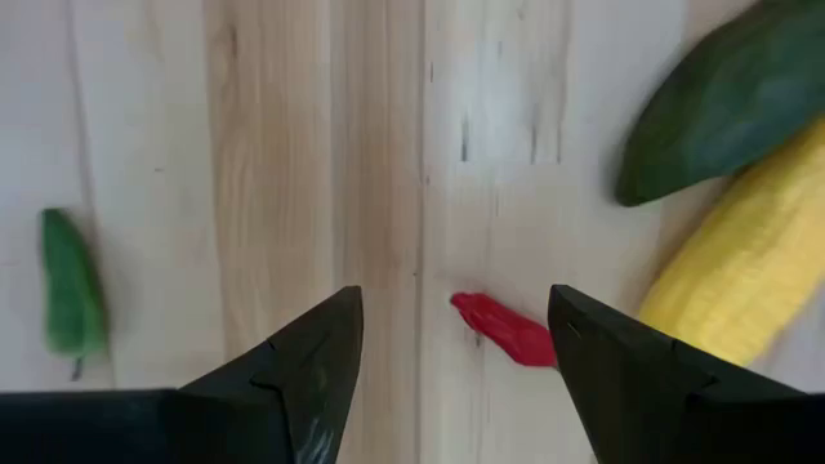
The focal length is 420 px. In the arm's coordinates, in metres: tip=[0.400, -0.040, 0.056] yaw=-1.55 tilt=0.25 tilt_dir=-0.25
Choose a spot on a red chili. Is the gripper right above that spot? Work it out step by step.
Red chili: pixel (509, 333)
Going straight down, the gripper lands at: (435, 266)
Offset right in the picture ~ 0.028 m
Offset up in the picture ~ -0.024 m
Picture right, in the arm's axes = (cos(yaw), sin(yaw)) = (cos(-1.55), sin(-1.55)) = (0.021, -1.000)
Picture up, in the arm's axes = (-sin(yaw), cos(yaw)) = (1.000, 0.021)
Move = offset right * picture right + offset up * picture up = 0.028 * (0.021, -1.000) + (-0.024) * (1.000, 0.021) = (-0.023, -0.029) m
New position = tip + move = (0.400, -0.040) + (-0.023, -0.029) = (0.377, -0.069) m
Length of the move = sqrt((-0.023)**2 + (-0.029)**2) = 0.037 m
Lined up (within 0.02 m)? 0.037 >= 0.02, so no
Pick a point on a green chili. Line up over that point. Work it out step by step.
Green chili: pixel (68, 297)
Going straight down, the gripper lands at: (435, 266)
Offset right in the picture ~ -0.133 m
Offset up in the picture ~ -0.008 m
Picture right, in the arm's axes = (cos(yaw), sin(yaw)) = (cos(-1.55), sin(-1.55)) = (0.021, -1.000)
Picture up, in the arm's axes = (-sin(yaw), cos(yaw)) = (1.000, 0.021)
Move = offset right * picture right + offset up * picture up = -0.133 * (0.021, -1.000) + (-0.008) * (1.000, 0.021) = (-0.011, 0.133) m
New position = tip + move = (0.400, -0.040) + (-0.011, 0.133) = (0.389, 0.093) m
Length of the move = sqrt((-0.011)**2 + 0.133**2) = 0.133 m
Lined up already (within 0.02 m)? 0.133 >= 0.02, so no
